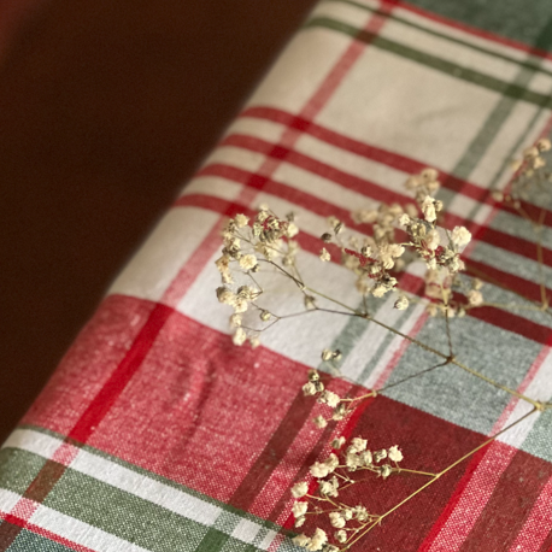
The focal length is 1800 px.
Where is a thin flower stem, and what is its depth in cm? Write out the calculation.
Pixel: (438, 479)
Edges: (344, 546), (534, 406)
Size in the image = √((534 − 344)² + (546 − 406)²) = 236 px
Physical size ≈ 7.0 cm
Distance from the camera = focal length × physical size ÷ size in the image = 1800 × 7.0 ÷ 236 = 53.4 cm
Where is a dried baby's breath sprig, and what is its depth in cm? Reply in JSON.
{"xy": [379, 282], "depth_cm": 53.4}
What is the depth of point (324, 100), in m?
0.61
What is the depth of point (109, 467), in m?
0.56
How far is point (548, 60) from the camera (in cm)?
61.2
